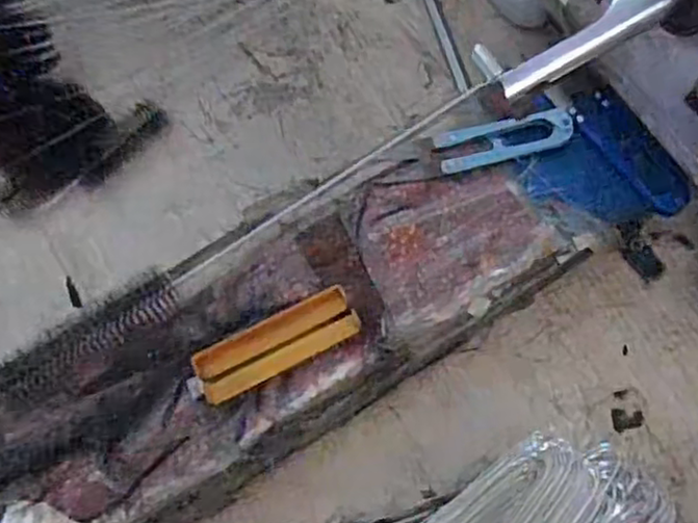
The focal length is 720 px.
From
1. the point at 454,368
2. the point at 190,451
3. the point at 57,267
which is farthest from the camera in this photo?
the point at 57,267

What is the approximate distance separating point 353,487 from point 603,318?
0.511 ft

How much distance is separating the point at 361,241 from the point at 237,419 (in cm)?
9.8

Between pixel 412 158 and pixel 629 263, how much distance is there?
134mm

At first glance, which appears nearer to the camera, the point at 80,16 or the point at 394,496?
the point at 394,496

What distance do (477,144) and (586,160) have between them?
0.184 ft

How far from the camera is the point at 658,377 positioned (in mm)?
363

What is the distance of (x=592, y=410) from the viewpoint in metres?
0.36

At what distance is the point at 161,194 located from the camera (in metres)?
0.42

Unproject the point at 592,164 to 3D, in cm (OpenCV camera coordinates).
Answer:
(12.4, -4.9, 35.4)

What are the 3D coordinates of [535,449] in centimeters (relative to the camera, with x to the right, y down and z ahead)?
(8.5, 8.6, 32.6)

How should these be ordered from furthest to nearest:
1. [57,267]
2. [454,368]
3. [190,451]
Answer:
[57,267] > [454,368] > [190,451]

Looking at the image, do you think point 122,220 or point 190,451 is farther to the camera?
point 122,220

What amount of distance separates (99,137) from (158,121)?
3.3 cm

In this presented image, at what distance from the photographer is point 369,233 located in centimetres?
35.5

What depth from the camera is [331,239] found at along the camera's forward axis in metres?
0.36

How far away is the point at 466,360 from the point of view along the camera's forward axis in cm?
37.6

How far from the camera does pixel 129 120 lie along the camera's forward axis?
0.43 m

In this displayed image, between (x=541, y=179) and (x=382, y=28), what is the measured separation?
6.08 inches

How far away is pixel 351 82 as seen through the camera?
17.06 inches

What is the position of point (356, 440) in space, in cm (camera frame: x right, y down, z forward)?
(0.5, 8.9, 36.8)

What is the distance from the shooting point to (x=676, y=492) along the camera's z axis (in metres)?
0.34

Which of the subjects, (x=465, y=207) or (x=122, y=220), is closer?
(x=465, y=207)
